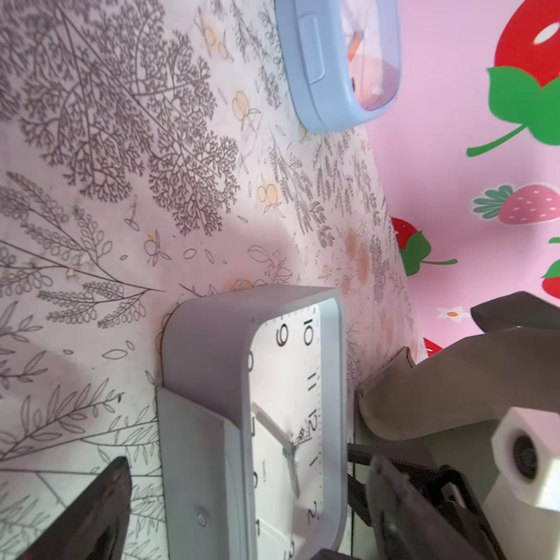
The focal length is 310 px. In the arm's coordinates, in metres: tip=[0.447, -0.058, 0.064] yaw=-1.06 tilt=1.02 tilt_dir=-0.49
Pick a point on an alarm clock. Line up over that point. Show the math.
Alarm clock: at (228, 380)
Spot straight below the gripper: (219, 454)
Offset right in the image ≈ 0.002 m
Offset up in the image ≈ 0.023 m
Image right, in the arm's axes = (cos(yaw), sin(yaw)) = (cos(-1.06), sin(-1.06)) = (0.489, -0.872)
Image up, in the arm's axes = (-sin(yaw), cos(yaw)) = (0.872, 0.489)
Move = offset right × image right + offset up × image up = 0.002 × (0.489, -0.872) + 0.023 × (0.872, 0.489) = (0.021, 0.010) m
Target = tip + move = (0.447, -0.058) + (0.021, 0.010) = (0.468, -0.048) m
Distance to move = √(0.021² + 0.010²) = 0.023 m
Lined up before the move (within 0.02 m)? 0.023 ≥ 0.02, so no
